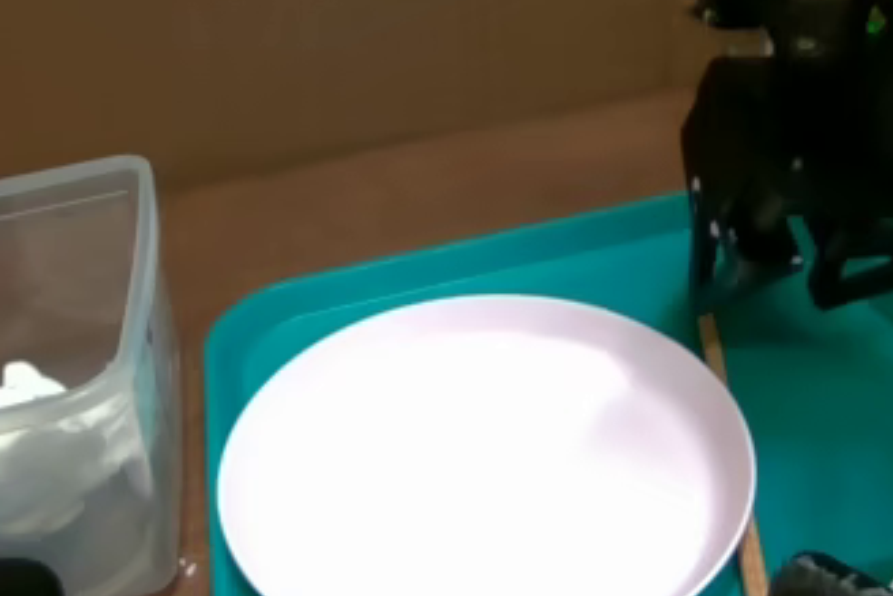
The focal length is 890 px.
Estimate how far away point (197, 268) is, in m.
0.516
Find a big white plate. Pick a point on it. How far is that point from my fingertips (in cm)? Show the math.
Where the fingertips would meet: pixel (339, 588), depth ≈ 9.5 cm
Big white plate: pixel (488, 472), depth ≈ 32.9 cm
Ahead = object depth - fingertip depth = 32.9 - 9.5 = 23.4 cm
Right of the fingertips ≈ 5.3 cm
Down from the fingertips ≈ 4.0 cm
Distance = √(ahead² + right² + down²) = √(23.4² + 5.3² + 4.0²) = 24.3 cm
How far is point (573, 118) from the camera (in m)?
0.612
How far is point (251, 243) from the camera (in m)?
0.528
